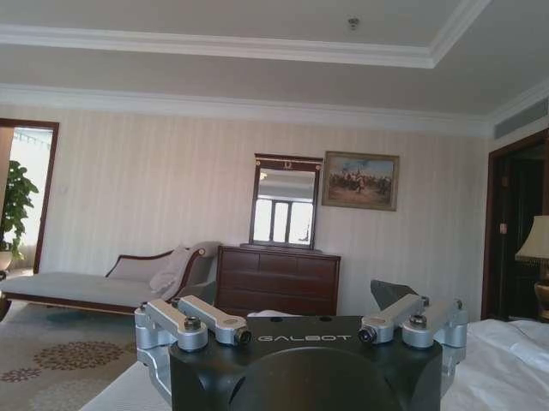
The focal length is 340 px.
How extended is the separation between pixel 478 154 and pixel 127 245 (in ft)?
13.108

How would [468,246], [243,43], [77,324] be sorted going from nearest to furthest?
[243,43] → [77,324] → [468,246]

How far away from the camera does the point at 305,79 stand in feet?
10.339

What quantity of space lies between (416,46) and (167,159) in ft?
8.909

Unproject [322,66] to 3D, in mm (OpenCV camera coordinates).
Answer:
(398, -1239, 2892)

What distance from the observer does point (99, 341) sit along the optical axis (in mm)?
2795

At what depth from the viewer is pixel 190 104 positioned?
3815mm

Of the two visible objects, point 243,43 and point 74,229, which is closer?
point 243,43

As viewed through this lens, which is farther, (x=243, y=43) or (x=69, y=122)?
(x=69, y=122)

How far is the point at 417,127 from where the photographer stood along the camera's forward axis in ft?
12.197

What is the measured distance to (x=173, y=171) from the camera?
3.811 meters

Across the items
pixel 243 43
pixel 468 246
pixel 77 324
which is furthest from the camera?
pixel 468 246

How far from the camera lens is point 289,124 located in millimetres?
3790

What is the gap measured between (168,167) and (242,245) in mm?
1250

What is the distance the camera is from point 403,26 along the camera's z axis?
8.055 feet

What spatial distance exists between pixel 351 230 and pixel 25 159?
13.080 ft

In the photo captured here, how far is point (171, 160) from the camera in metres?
3.822

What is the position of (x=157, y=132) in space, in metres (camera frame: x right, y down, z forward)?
(-1.362, -0.895, 3.855)

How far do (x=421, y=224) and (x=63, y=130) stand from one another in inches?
165.02

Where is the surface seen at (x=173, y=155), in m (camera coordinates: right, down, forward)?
(-1.164, -0.624, 3.825)

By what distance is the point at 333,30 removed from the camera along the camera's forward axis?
2.575 metres

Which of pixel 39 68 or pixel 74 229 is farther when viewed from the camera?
pixel 74 229

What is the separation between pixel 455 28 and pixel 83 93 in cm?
375.8
